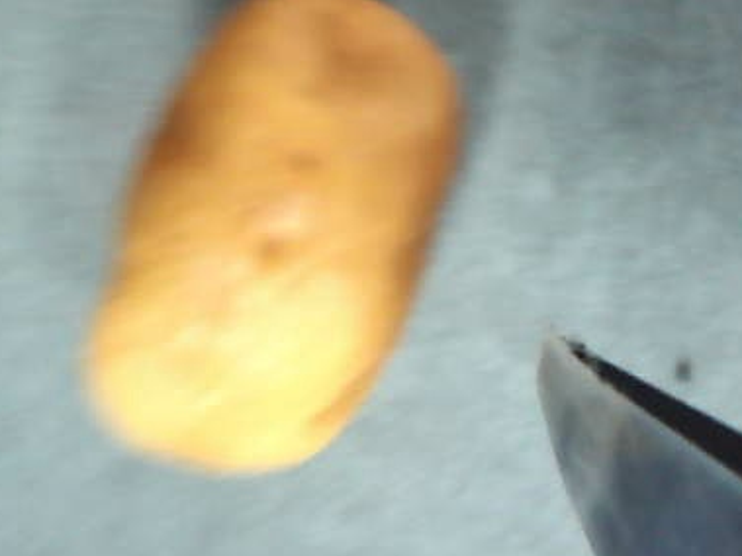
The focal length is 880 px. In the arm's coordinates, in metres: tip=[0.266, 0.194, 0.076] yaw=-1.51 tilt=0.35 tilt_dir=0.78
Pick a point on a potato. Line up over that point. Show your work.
Potato: pixel (280, 230)
Going straight down, the gripper lands at: (272, 326)
Gap right in the image ≈ 0.001 m
Gap up in the image ≈ 0.016 m
Image right, in the arm's axes = (cos(yaw), sin(yaw)) = (cos(-1.51), sin(-1.51)) = (0.061, -0.998)
Image up, in the arm's axes = (-sin(yaw), cos(yaw)) = (0.998, 0.061)
Move = gap right · image right + gap up · image up = 0.001 · (0.061, -0.998) + 0.016 · (0.998, 0.061) = (0.016, 0.000) m
Goal = tip + move = (0.266, 0.194) + (0.016, 0.000) = (0.282, 0.194) m
Distance to move = √(0.016² + 0.000²) = 0.016 m
Lined up to begin with (within 0.02 m)? 0.016 < 0.02, so yes
